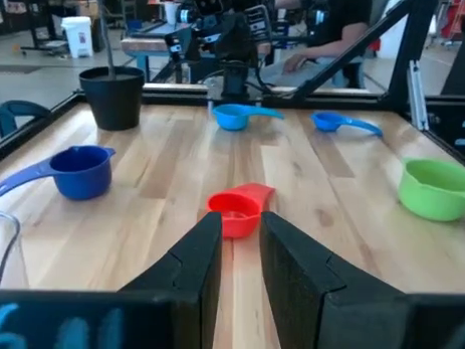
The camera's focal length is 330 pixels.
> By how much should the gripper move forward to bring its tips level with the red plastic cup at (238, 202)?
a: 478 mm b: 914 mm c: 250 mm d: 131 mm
c
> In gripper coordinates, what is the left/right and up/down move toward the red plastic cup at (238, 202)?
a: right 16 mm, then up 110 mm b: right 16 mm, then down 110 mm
b
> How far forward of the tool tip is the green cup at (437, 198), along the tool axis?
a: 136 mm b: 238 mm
b
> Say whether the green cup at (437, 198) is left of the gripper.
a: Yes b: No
b
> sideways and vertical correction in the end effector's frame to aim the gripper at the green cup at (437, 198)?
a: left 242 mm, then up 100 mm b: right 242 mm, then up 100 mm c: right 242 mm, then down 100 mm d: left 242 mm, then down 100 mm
c
